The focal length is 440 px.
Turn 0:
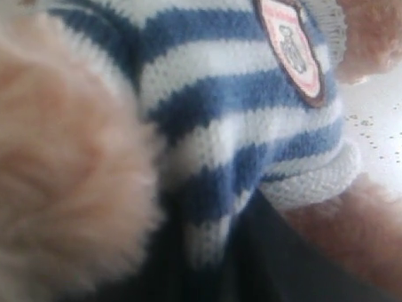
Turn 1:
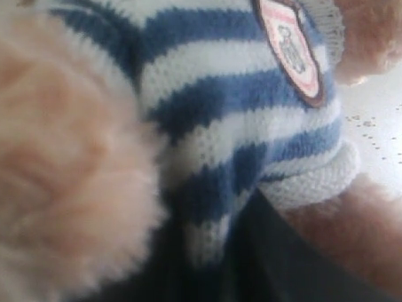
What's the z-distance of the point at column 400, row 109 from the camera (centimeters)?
33.4
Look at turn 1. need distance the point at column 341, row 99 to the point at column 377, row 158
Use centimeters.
4.9
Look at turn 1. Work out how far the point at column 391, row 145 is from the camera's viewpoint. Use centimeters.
32.1
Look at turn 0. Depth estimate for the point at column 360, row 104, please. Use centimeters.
31.3
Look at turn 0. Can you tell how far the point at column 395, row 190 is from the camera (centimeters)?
31.5
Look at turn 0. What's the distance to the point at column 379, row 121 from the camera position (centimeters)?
32.0
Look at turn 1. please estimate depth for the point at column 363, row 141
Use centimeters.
30.6
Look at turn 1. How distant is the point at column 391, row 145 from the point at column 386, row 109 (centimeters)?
2.7
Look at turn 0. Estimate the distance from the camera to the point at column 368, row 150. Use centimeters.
30.9
